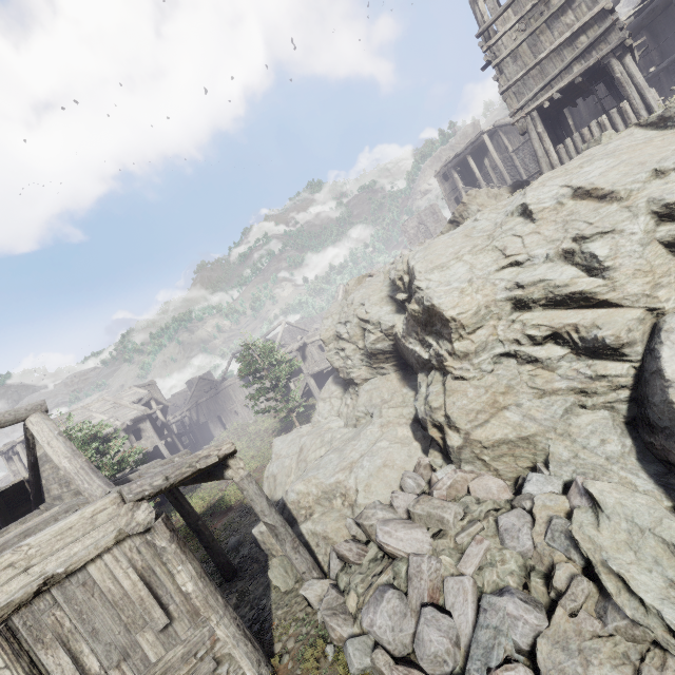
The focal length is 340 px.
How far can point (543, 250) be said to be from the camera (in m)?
7.58

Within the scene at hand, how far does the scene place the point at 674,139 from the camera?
23.3 ft

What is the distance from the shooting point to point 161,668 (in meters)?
5.80

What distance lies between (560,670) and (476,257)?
7837 mm

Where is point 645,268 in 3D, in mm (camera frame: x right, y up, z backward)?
(5902, 1322, -6457)

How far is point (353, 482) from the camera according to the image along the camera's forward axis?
982cm

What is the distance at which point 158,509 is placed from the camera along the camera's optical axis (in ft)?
86.9

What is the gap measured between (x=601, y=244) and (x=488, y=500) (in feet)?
18.5

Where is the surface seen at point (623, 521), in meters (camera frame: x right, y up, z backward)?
(4.29, -2.76, -5.06)

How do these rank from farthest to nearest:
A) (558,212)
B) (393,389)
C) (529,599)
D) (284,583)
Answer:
(393,389)
(284,583)
(558,212)
(529,599)

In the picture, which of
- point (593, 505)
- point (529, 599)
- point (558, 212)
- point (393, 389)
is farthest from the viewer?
point (393, 389)

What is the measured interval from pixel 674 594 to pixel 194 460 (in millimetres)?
8062

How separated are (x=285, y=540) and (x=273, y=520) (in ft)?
1.85

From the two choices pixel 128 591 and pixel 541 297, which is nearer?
pixel 128 591

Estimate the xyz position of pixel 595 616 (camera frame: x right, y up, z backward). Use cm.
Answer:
(349, -378, -457)

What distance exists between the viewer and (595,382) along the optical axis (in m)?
6.74

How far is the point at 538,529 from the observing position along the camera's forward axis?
5.68 meters

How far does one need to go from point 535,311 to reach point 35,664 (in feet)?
35.3

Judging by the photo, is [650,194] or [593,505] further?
[650,194]

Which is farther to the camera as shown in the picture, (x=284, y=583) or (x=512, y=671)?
(x=284, y=583)

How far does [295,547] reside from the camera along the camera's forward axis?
8188mm

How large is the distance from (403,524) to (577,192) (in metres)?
8.28

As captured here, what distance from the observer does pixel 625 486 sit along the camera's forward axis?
5973mm
